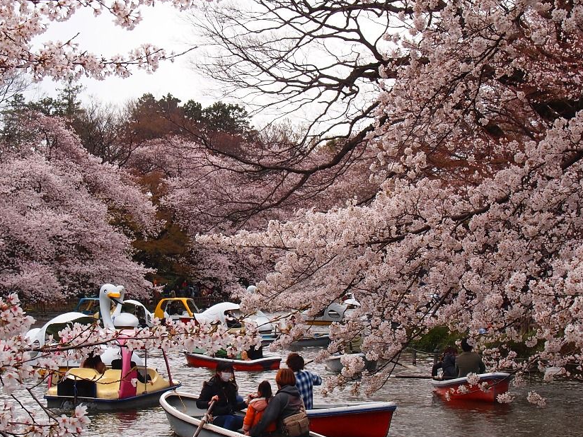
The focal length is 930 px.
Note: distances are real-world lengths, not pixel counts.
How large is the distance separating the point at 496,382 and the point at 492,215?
11503 millimetres

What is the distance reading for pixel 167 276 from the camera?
5230 cm

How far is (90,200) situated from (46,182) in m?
2.25

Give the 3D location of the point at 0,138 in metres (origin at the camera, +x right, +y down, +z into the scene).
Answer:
(-15.49, -4.23, 49.53)

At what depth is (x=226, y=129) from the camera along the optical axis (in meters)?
78.6

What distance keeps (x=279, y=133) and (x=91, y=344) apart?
48.5m

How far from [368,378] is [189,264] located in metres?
42.9

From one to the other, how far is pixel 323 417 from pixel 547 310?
8097 millimetres

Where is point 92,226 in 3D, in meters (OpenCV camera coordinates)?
(-9.13, 0.37, 42.57)

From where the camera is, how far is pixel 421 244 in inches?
329

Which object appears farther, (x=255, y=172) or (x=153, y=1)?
(x=255, y=172)

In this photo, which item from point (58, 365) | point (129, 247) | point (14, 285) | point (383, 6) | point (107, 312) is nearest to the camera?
point (58, 365)

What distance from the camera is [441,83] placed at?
840 cm

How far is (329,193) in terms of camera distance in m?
31.0

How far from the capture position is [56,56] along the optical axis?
255 inches

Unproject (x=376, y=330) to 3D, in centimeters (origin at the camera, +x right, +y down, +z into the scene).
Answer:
(78, 103, 856)

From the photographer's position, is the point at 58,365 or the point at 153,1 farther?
the point at 153,1

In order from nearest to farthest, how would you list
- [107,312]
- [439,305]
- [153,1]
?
[153,1], [439,305], [107,312]

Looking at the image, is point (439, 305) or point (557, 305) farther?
point (439, 305)

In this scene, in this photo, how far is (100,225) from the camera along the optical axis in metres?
42.8

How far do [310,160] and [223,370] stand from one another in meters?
22.6

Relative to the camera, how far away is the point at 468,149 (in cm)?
2168

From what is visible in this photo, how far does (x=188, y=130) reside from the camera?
22.0m
